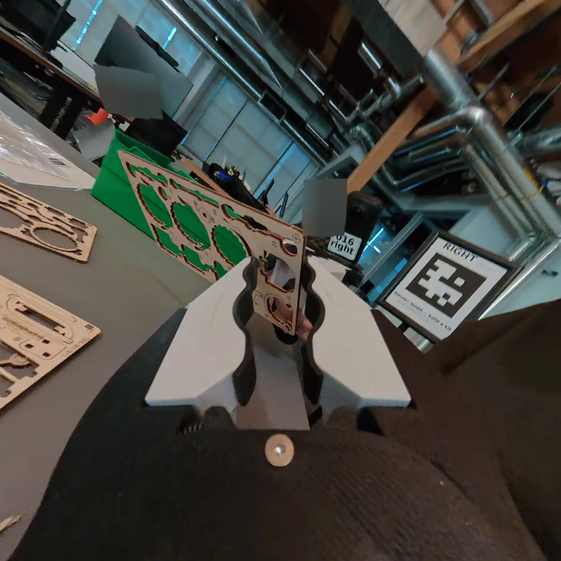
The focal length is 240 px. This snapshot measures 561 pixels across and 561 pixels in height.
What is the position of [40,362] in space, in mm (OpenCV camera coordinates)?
(-136, 47, 141)

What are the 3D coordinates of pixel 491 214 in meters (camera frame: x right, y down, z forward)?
(2.331, -0.727, 2.678)

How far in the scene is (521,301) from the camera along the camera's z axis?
2.355 m

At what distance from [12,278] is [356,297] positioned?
0.237 m

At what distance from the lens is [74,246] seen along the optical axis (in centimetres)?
25.4

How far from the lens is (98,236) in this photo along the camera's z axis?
301mm

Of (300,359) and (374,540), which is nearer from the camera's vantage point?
(374,540)

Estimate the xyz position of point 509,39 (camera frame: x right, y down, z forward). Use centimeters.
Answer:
(177.2, -185.6, 188.8)

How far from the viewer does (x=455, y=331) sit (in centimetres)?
39.0

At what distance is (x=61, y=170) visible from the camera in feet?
1.239

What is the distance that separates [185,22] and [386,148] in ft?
17.620

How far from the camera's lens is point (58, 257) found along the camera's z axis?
22.7 cm

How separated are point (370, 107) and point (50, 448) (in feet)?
13.936

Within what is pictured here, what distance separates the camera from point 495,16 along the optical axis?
2.160 metres

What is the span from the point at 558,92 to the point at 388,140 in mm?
1448

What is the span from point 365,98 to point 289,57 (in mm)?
1428

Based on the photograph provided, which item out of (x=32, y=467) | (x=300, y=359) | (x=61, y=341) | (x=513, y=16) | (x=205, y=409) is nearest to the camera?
(x=205, y=409)

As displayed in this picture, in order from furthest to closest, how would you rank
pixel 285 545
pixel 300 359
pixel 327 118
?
pixel 327 118
pixel 300 359
pixel 285 545

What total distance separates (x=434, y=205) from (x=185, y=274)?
411.9 centimetres

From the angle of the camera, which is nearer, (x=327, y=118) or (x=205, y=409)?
(x=205, y=409)

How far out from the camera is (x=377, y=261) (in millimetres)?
3870

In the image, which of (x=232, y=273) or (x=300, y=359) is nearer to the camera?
(x=232, y=273)

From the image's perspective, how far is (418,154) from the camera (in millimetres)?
2761
